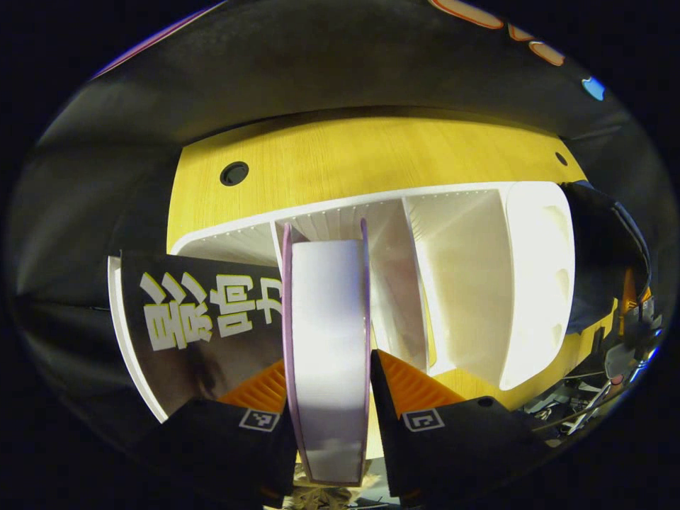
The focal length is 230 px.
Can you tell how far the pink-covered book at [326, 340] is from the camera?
8.5 centimetres
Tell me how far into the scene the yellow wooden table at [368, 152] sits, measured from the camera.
32.5 centimetres
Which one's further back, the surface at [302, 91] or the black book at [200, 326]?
The surface at [302, 91]
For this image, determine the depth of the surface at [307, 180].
32.9 centimetres
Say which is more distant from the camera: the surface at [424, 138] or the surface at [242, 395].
The surface at [424, 138]
